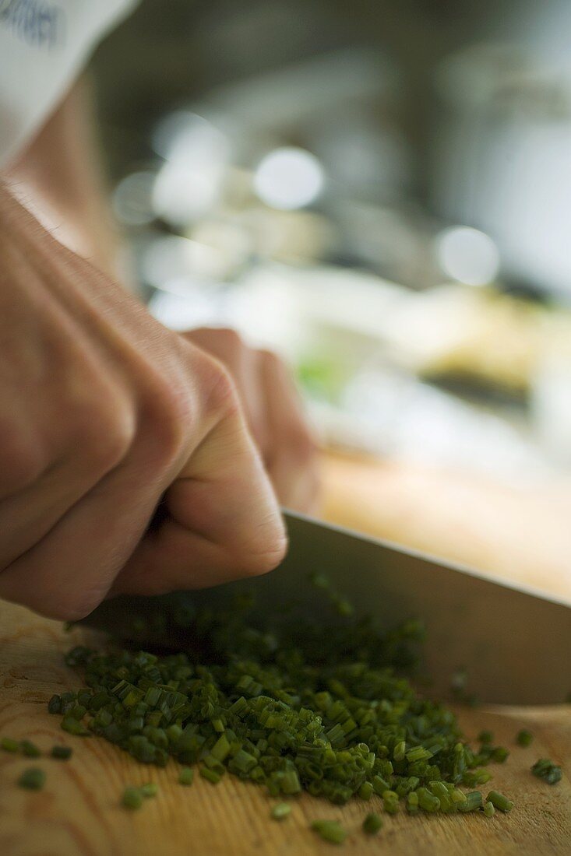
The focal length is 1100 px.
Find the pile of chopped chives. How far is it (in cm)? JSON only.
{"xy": [286, 710], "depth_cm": 34.9}
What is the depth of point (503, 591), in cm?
43.1
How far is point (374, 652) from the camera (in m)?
0.43
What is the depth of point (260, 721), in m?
0.34
